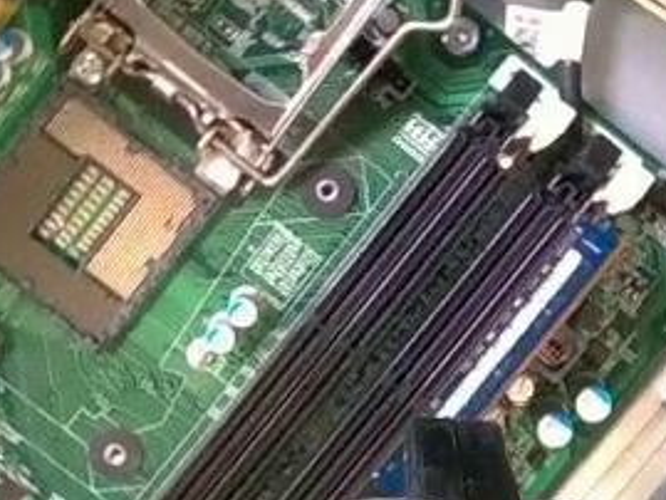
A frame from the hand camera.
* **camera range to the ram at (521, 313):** 19.9 centimeters.
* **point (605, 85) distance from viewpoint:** 21.5 centimeters.
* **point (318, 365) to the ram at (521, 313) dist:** 4.5 centimeters.
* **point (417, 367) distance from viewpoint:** 21.1 centimeters.
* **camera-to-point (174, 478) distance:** 21.8 centimeters.
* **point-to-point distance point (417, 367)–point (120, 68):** 8.9 centimeters.
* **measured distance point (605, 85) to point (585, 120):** 1.5 centimeters.
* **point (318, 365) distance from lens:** 21.1 centimeters.
